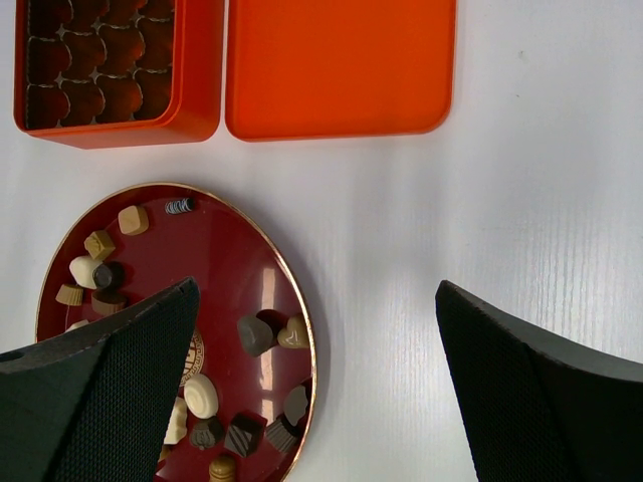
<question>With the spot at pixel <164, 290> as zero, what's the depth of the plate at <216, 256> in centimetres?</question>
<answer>22 cm</answer>
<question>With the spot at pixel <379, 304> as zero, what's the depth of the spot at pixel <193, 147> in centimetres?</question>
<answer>6 cm</answer>
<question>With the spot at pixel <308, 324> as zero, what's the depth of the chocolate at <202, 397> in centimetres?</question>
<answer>4 cm</answer>
